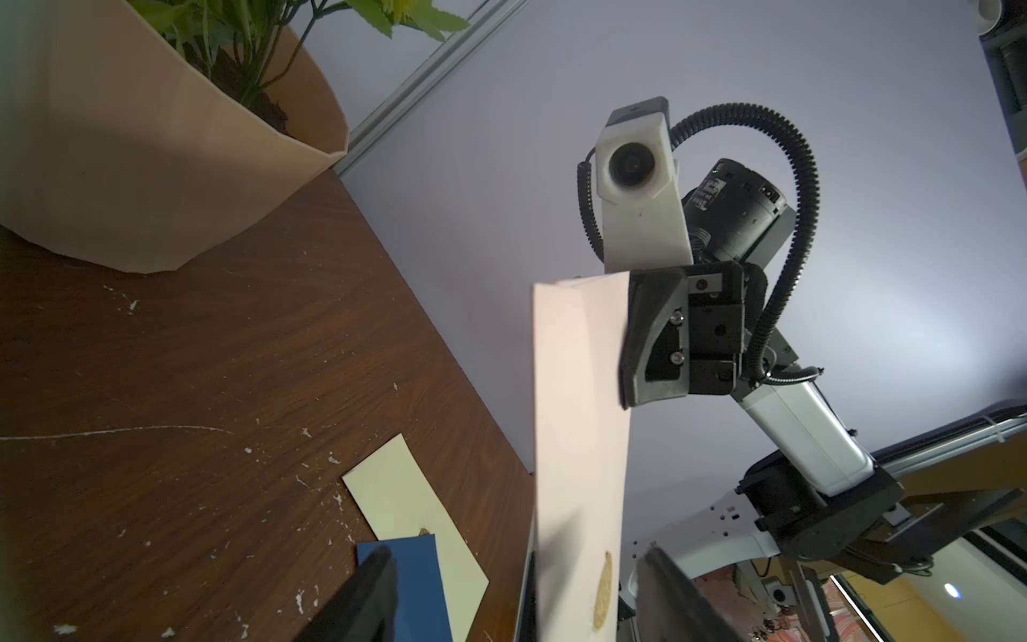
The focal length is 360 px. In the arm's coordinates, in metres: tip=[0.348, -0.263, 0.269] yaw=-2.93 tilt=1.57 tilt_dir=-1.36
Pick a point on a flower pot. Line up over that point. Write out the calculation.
Flower pot: at (144, 168)
Spot straight below the gripper: below the picture
Gap right in the picture ≈ -0.191 m
Gap up in the picture ≈ 0.166 m
Picture right, in the arm's axes = (cos(yaw), sin(yaw)) = (cos(-2.93), sin(-2.93)) = (-0.978, -0.210)
Picture up, in the arm's axes = (-sin(yaw), cos(yaw)) = (0.210, -0.978)
Move = gap right × picture right + gap up × picture up = -0.191 × (-0.978, -0.210) + 0.166 × (0.210, -0.978) = (0.222, -0.122) m
Target = tip + move = (0.348, -0.263) + (0.222, -0.122) = (0.570, -0.385) m
Distance to move = √(0.222² + (-0.122)²) = 0.253 m
Lined up to begin with (within 0.02 m)? 0.253 ≥ 0.02, so no
